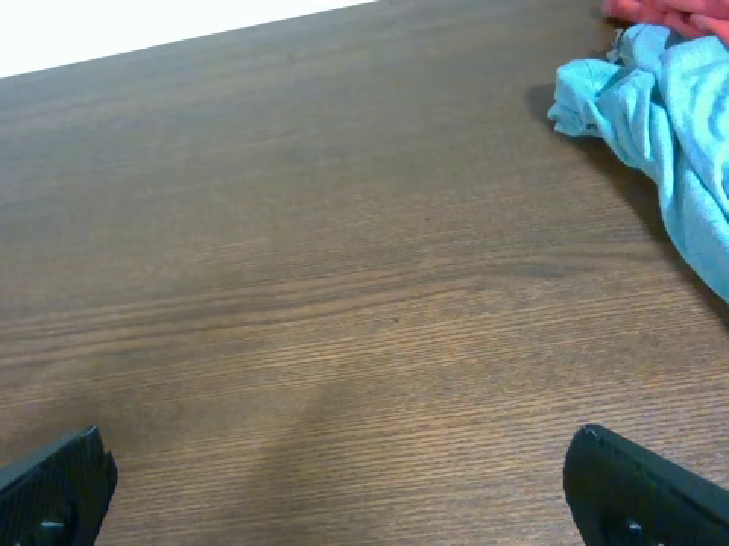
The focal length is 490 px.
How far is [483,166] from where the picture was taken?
339 millimetres

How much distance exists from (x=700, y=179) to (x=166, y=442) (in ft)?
0.99

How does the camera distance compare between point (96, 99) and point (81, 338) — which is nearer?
point (81, 338)

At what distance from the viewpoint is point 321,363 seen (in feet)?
0.82

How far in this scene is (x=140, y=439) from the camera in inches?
9.20

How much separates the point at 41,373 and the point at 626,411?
298mm

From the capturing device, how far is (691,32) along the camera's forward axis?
1.198 ft

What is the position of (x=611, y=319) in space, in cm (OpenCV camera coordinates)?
(12.1, 2.3, 25.0)

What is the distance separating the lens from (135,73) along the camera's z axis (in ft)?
1.66

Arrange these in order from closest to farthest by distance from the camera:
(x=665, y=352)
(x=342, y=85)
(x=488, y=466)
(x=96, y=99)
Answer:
(x=488, y=466), (x=665, y=352), (x=342, y=85), (x=96, y=99)

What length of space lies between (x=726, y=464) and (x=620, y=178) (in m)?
0.18

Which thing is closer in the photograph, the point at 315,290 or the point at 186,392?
the point at 186,392

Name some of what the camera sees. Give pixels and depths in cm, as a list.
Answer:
- blue shirt (728,167): 26.1 cm

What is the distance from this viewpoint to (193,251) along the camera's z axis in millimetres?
316

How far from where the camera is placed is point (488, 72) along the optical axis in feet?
1.38

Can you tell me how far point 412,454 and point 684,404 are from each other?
119mm

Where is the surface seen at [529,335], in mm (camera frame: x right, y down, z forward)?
(81, 31, 249)

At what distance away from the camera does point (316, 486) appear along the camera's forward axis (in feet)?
0.69
